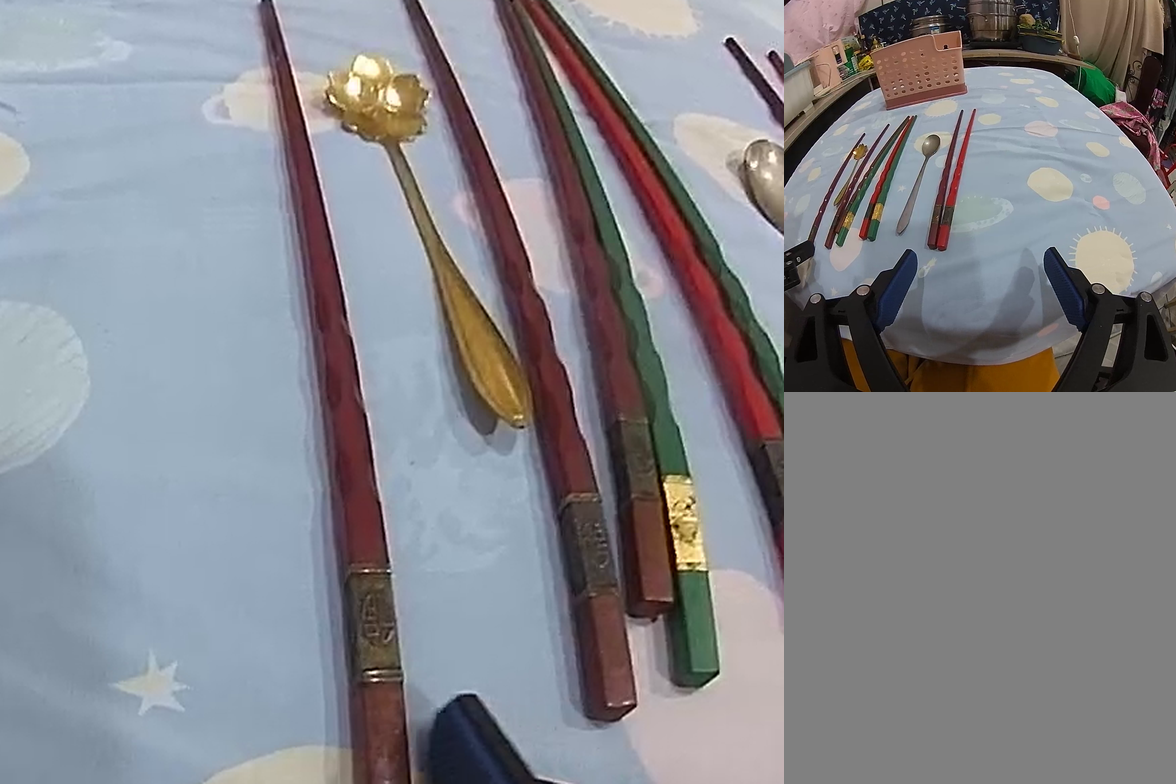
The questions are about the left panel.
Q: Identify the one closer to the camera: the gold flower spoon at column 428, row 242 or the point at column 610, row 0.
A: gold flower spoon at column 428, row 242
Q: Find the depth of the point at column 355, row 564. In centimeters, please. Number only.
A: 13.4
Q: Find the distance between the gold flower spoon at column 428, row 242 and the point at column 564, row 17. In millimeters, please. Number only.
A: 151
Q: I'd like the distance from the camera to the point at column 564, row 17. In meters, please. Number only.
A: 0.280
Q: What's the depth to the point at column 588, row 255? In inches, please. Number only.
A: 7.5
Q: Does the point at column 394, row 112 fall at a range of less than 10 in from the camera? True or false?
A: true
